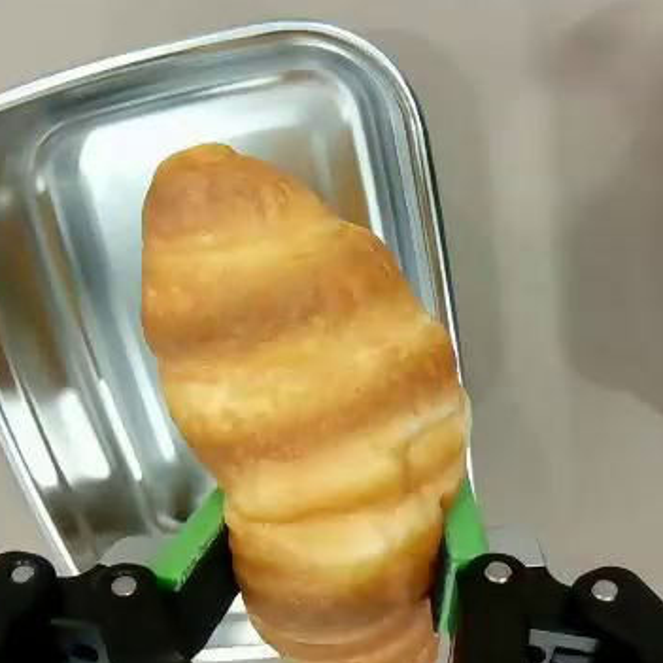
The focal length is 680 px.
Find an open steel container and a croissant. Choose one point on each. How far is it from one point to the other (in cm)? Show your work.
Open steel container: at (17, 272), depth ~ 19.3 cm
Croissant: at (297, 395), depth ~ 10.5 cm
Offset across the image ~ 9.4 cm
Depth offset = 19.3 - 10.5 = 8.8 cm
Straight-line distance = sqrt(offset across the image**2 + depth offset**2) = sqrt(9.4**2 + 8.8**2) = 12.9 cm
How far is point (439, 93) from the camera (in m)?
0.20
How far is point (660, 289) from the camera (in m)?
0.23
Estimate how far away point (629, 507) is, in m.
0.26
